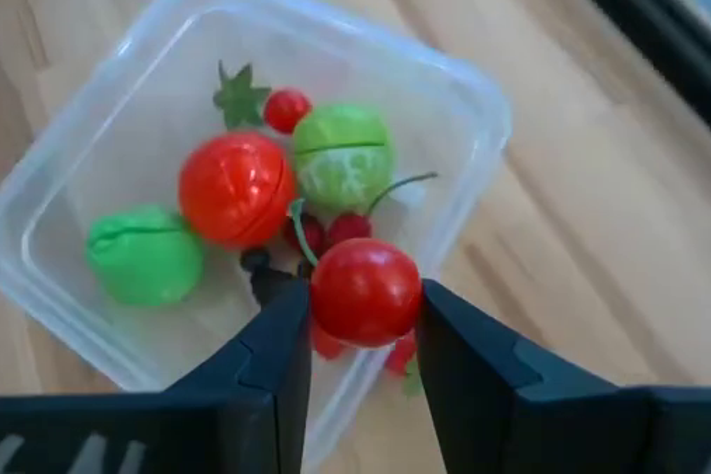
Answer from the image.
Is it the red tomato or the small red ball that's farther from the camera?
The red tomato.
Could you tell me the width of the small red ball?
2.3cm.
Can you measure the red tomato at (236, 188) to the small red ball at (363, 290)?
13.1cm.
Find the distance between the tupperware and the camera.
25.1cm.
